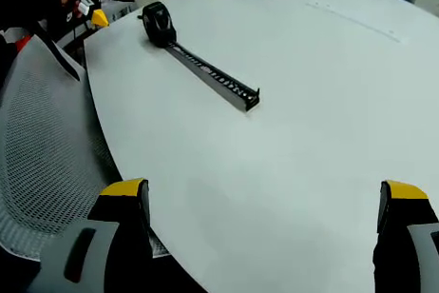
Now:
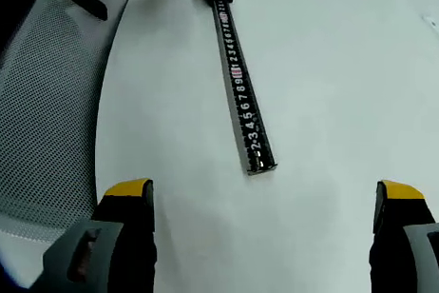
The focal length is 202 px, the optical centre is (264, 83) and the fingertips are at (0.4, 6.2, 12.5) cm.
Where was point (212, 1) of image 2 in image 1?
[163, 43]
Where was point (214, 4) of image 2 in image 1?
[166, 45]
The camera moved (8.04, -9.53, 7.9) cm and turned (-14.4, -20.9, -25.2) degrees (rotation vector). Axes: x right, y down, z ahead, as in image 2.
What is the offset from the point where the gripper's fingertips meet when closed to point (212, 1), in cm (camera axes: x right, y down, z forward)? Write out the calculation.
Same point in image 1: (163, 43)
Lens distortion: too large to triangulate
Estimated depth ≈ 28.3 cm
Right of the camera ≈ -8.0 cm
Down from the camera ≈ -12.6 cm
Offset = (right, down, depth) - fingertips = (-8.0, -12.6, 28.3) - (0.4, 6.2, 12.5) = (-8.4, -18.8, 15.8) cm
Between the fingers? no
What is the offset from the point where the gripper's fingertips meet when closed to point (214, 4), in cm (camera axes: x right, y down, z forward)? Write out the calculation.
Same point in image 1: (166, 45)
Lens distortion: too large to triangulate
Estimated depth ≈ 28.0 cm
Right of the camera ≈ -7.6 cm
Down from the camera ≈ -12.0 cm
Offset = (right, down, depth) - fingertips = (-7.6, -12.0, 28.0) - (0.4, 6.2, 12.5) = (-8.0, -18.2, 15.5) cm
Between the fingers? no
